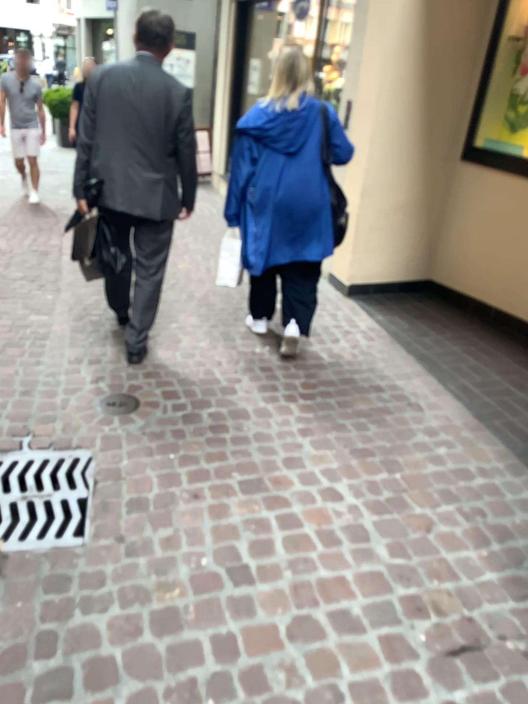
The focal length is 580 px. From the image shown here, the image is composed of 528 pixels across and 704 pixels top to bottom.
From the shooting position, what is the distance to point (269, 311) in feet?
11.6

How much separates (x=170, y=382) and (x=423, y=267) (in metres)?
2.49

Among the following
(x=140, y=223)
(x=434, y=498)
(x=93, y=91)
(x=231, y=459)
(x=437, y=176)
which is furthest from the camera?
(x=437, y=176)

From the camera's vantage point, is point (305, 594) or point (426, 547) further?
point (426, 547)

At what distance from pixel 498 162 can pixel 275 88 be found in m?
1.81

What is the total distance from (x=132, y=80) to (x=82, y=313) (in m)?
1.56

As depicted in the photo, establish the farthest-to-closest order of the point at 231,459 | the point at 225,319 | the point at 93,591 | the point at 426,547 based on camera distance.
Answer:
the point at 225,319 → the point at 231,459 → the point at 426,547 → the point at 93,591

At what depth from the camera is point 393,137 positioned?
403 cm

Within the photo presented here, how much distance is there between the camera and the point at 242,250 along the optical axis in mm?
3070

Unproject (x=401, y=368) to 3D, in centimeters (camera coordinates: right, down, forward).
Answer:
(77, 13, 320)

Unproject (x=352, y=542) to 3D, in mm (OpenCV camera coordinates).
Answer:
(294, 652, 1913)

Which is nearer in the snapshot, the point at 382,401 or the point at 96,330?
the point at 382,401

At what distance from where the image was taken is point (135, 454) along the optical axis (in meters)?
2.31

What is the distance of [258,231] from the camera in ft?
9.90

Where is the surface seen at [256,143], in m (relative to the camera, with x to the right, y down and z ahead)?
(-0.04, -1.00, 2.88)

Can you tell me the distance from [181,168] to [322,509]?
5.67 ft

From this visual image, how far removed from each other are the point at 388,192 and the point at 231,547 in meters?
3.06

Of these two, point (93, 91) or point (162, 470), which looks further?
point (93, 91)

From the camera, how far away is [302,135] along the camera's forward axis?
2.83 m

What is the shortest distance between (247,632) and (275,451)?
0.90 m

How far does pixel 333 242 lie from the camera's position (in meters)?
3.10

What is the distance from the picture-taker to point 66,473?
85.7 inches

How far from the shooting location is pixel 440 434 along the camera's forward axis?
2.58 metres
